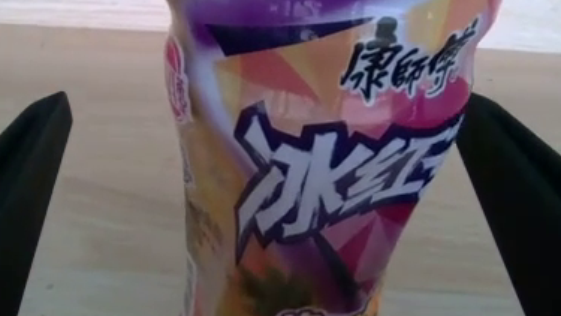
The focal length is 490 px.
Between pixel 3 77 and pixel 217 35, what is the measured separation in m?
0.319

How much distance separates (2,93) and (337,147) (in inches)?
11.94

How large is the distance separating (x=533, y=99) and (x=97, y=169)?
0.298 metres

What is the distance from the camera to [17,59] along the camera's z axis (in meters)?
0.351

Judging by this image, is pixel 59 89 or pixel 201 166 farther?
pixel 59 89

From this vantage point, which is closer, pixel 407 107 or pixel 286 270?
pixel 407 107

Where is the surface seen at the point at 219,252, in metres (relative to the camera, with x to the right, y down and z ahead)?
(-0.013, 0.019, 0.103)

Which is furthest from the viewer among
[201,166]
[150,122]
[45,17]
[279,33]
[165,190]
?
[45,17]

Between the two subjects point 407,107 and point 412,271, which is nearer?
point 407,107

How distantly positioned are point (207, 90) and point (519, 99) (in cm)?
33.8

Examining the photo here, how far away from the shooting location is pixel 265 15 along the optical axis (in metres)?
0.066

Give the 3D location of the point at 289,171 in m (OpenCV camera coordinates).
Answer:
(0.001, 0.002, 0.082)

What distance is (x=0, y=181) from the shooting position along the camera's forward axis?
8.8 centimetres

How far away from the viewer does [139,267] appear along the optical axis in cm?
20.5

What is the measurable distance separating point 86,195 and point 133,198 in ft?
0.079

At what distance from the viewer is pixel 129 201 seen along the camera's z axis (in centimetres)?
23.6

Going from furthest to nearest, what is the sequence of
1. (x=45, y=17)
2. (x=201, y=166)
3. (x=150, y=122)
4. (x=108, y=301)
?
(x=45, y=17), (x=150, y=122), (x=108, y=301), (x=201, y=166)

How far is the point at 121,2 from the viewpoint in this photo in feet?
1.301

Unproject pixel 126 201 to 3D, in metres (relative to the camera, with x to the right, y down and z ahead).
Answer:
(-0.075, 0.021, 0.236)

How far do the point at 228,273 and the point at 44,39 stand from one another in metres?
0.352

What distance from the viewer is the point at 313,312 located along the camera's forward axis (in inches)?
4.18

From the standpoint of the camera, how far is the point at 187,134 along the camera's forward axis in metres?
0.091

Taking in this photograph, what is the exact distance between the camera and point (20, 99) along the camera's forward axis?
0.305m
